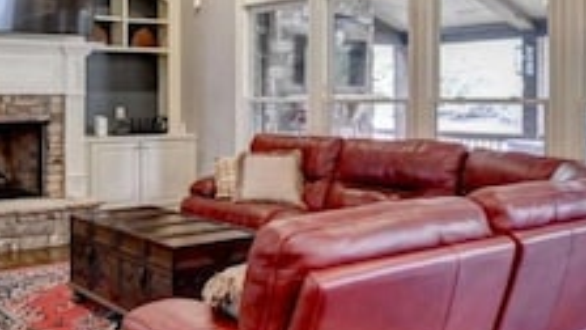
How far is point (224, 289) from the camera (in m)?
2.44
